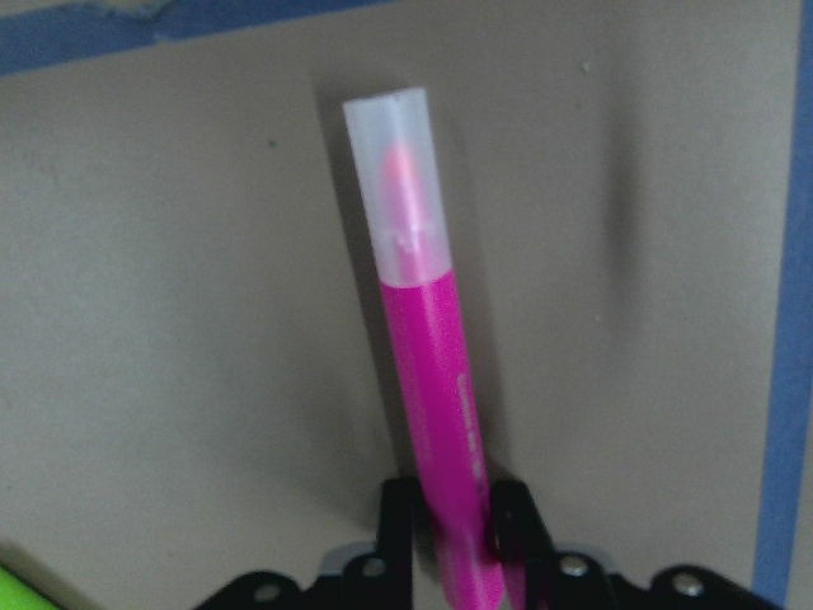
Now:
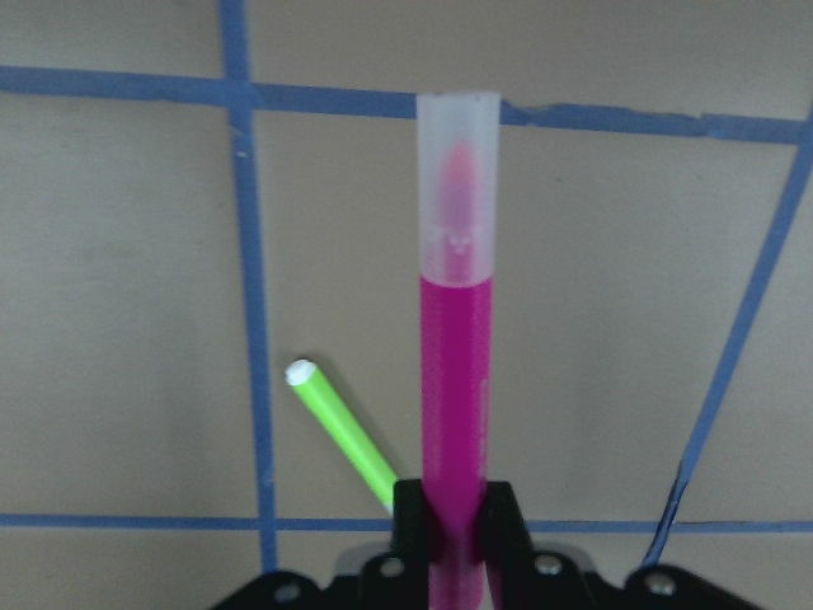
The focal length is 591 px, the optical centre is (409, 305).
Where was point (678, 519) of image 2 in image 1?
out of view
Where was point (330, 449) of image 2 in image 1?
out of view
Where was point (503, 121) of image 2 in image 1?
[102, 48]
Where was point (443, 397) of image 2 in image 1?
moved
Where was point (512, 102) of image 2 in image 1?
[103, 4]
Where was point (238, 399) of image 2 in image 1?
out of view
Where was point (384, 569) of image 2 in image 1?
on the gripper
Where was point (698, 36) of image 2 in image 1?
out of view
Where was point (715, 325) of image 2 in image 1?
[729, 379]
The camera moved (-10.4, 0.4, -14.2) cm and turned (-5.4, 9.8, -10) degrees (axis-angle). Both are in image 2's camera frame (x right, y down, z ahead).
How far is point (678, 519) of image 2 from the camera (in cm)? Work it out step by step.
Match in image 1: out of view, so can't triangulate
Depth by eye ~ 35.8 cm
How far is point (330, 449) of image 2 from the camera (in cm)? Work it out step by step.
Match in image 1: out of view, so can't triangulate
Depth by eye ~ 31.8 cm
